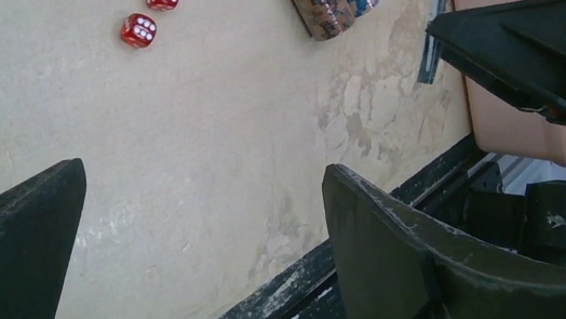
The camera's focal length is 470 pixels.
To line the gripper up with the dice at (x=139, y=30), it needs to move five centimetres left.
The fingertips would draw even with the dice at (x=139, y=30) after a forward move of fifteen centimetres.
